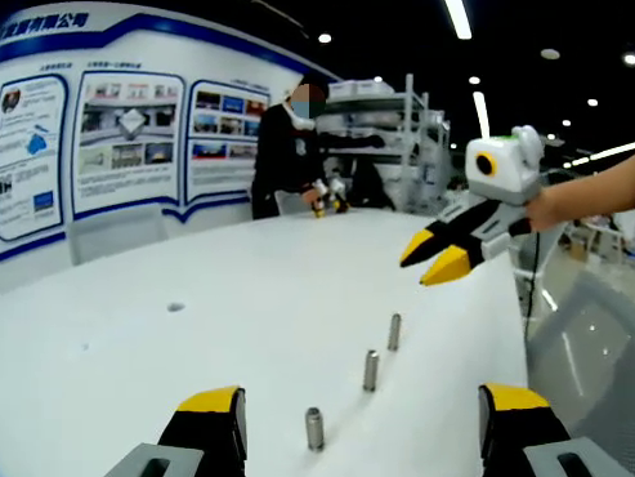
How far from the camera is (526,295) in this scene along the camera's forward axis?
1017 millimetres

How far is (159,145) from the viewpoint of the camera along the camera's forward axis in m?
1.874

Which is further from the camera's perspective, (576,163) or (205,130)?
(576,163)

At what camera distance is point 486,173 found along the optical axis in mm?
239

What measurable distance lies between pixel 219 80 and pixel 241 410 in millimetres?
2756

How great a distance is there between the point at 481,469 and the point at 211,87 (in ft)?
9.190

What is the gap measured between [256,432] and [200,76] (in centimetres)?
262.3

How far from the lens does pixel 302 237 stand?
1045 mm

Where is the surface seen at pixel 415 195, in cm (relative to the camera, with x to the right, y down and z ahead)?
(112.4, -51.7, 301.0)

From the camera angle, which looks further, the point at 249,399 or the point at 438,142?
the point at 438,142

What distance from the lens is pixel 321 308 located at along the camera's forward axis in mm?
502

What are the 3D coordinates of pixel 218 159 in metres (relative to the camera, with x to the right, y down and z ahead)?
(-0.949, -0.750, 2.395)

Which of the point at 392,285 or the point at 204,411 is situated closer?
the point at 204,411

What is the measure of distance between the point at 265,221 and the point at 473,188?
120.1cm

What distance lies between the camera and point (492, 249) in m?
0.220

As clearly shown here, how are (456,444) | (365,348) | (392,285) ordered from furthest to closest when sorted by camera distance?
(392,285)
(365,348)
(456,444)

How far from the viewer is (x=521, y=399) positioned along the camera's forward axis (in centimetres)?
6.8

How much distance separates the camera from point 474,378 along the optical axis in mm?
289

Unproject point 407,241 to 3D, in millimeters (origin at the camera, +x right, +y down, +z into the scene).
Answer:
(354, 10, 1036)

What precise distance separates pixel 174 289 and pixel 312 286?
0.326m

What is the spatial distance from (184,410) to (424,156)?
11.682 feet

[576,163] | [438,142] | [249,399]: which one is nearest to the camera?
[249,399]

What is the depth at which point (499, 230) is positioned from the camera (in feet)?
0.718
